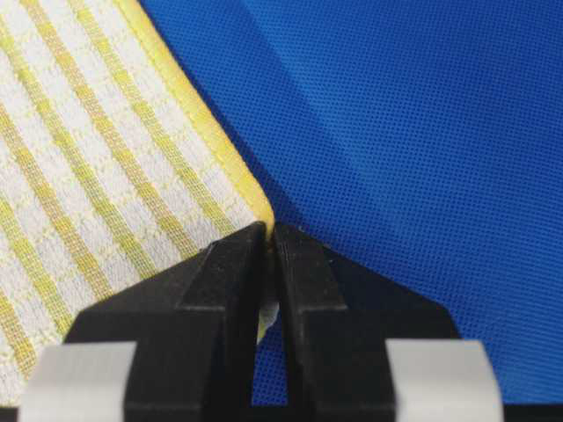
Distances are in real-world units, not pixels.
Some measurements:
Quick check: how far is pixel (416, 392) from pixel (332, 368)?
~0.4 inches.
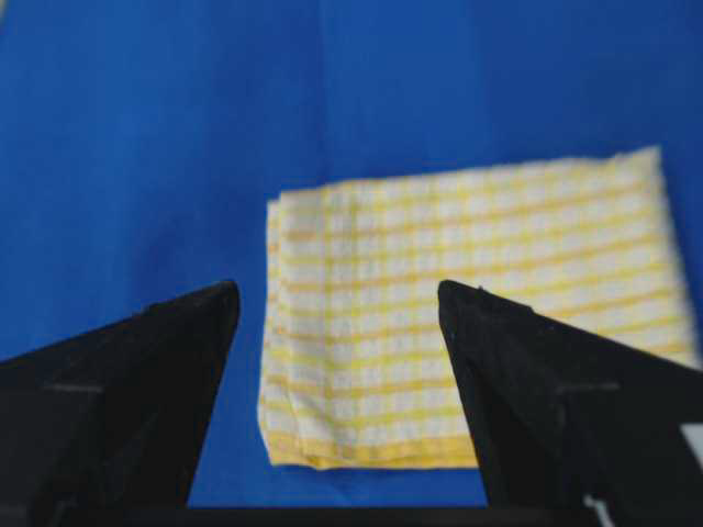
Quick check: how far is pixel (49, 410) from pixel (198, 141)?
~13.6 inches.
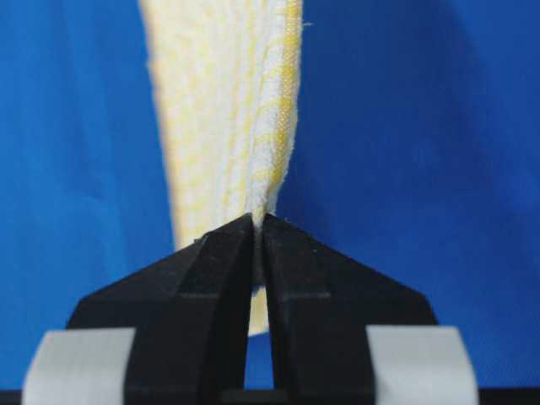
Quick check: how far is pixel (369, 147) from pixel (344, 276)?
~7.8 inches.
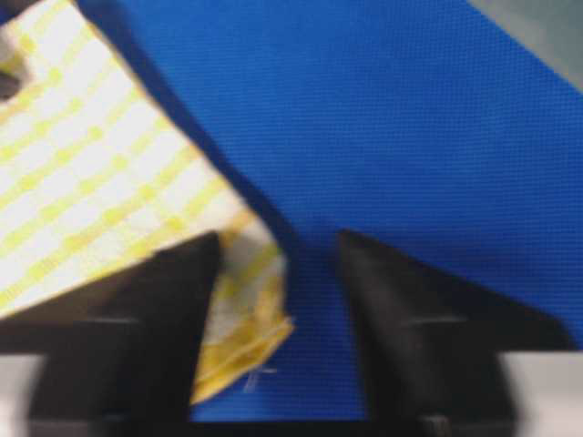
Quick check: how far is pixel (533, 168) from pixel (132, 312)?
~5.1 inches.
